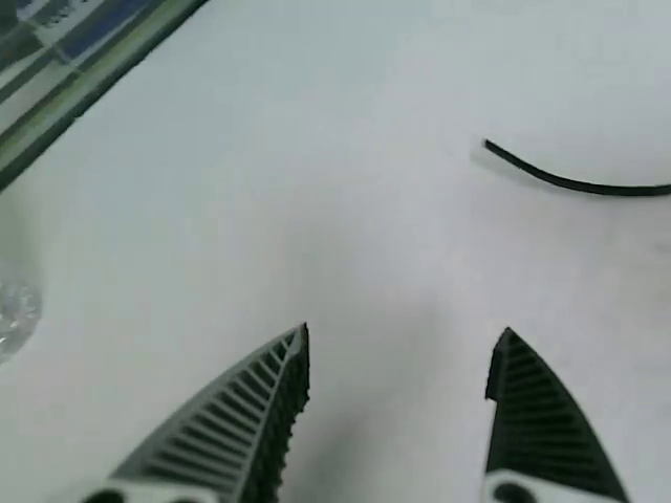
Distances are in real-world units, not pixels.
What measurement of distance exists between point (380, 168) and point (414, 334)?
84 millimetres

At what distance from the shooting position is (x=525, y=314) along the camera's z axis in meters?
0.178

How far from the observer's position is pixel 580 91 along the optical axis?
0.217 m

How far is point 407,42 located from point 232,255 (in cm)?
15.0

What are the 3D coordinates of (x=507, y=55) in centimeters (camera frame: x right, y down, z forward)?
(9.0, -9.6, 23.7)

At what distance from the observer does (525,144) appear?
8.35 inches

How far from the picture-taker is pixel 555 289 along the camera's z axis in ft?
0.587

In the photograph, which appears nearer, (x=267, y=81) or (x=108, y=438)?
(x=108, y=438)

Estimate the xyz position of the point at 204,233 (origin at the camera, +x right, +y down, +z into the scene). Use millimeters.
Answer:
(-61, -7, 238)

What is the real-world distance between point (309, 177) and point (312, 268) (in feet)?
0.169

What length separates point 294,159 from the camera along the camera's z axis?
0.803 ft

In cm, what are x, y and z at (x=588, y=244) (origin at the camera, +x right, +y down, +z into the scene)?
(10.1, -0.1, 18.4)

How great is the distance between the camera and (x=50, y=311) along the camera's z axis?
0.242m

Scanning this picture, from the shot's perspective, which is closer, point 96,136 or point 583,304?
point 583,304

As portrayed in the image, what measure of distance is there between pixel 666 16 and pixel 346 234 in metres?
0.184

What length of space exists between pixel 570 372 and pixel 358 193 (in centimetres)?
11.4

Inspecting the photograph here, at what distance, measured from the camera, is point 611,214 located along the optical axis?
187 millimetres

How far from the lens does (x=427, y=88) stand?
24.1 cm

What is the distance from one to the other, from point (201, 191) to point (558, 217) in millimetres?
171

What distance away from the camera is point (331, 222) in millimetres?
221
